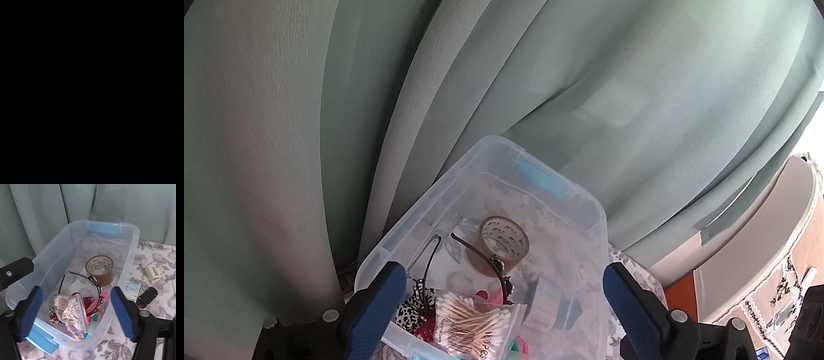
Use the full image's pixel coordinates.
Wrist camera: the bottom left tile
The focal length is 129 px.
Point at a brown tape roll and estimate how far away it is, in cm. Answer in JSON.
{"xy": [100, 270], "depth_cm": 40.6}
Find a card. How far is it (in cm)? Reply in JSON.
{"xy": [132, 290], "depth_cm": 31.1}
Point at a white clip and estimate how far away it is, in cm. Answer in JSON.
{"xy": [154, 272], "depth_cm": 34.5}
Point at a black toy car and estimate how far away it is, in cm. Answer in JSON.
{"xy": [147, 297], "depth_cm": 28.1}
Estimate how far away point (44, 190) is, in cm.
34.5
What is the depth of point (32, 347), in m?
0.268
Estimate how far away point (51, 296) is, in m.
0.393
